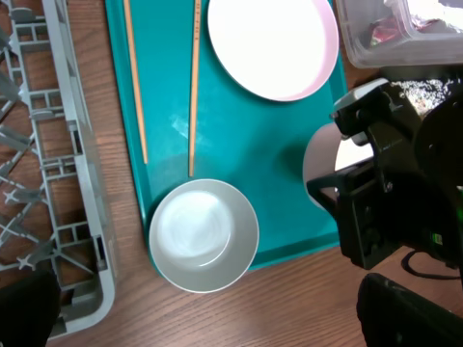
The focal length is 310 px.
**Question:** Taking the grey dish rack at pixel (32, 37) as the fixed target, in which direction, right or left, must the thin wooden chopstick at pixel (139, 110) travel within the frame?
**Answer:** left

**Question:** Is the teal tray at pixel (255, 131) within 20 cm of the gripper's fingertips, taking the shortest straight path?
**Answer:** no

**Question:** Down or up in the picture: which way must the grey dish rack at pixel (32, 37) go to end up at the teal tray at pixel (255, 131)?
**Answer:** down

**Question:** To get the thin wooden chopstick at pixel (139, 110) to the grey dish rack at pixel (32, 37), which way does it have to go in the frame: down or up?
**Answer:** up

